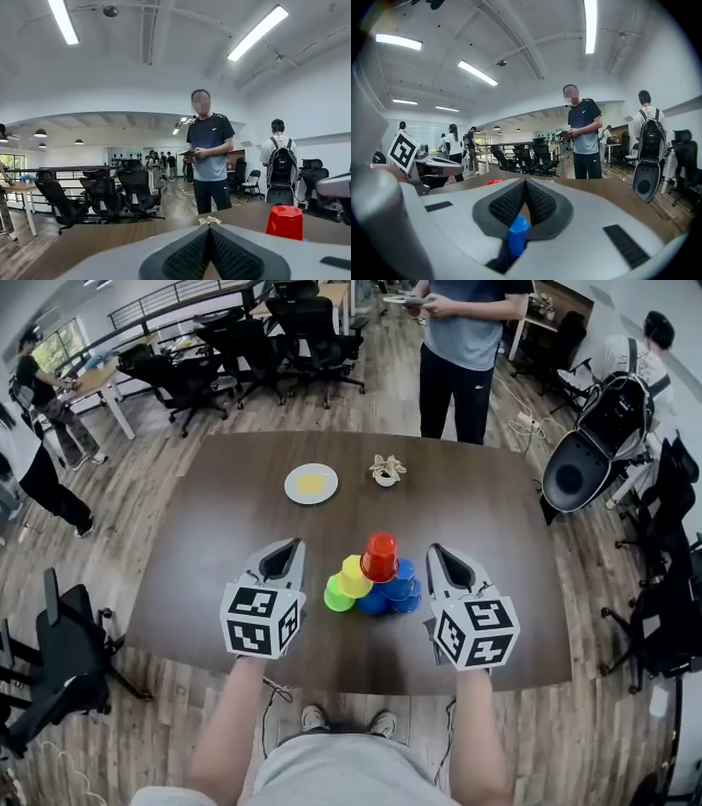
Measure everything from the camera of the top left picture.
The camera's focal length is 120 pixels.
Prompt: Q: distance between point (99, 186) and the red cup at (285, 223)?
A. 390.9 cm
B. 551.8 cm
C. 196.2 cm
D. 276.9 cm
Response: C

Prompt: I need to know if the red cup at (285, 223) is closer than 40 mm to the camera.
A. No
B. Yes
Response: A

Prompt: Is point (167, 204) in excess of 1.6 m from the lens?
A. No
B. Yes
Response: B

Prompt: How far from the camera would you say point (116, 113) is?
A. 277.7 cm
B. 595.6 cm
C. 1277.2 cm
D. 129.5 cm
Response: A

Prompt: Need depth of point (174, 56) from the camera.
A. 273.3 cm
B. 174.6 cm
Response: A

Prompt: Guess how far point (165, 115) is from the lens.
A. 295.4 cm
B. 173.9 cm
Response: A

